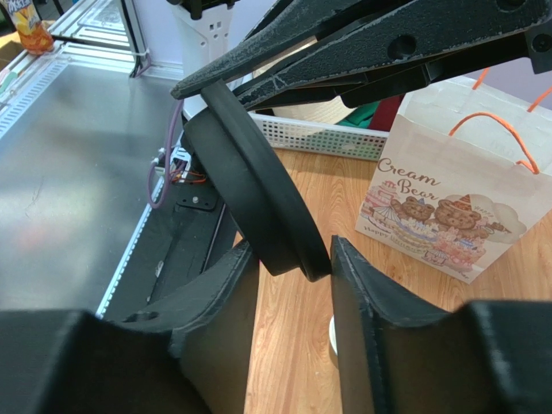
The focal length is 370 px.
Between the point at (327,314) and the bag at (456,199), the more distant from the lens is the point at (327,314).
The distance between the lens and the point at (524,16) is 10.2 cm.
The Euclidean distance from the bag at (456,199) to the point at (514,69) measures 49.3 cm.
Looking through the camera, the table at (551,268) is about 61.4 cm away.
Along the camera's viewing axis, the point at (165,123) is 79.4 cm out.
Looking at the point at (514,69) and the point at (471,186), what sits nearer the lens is the point at (471,186).
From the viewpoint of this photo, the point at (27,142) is 74.9 cm away.
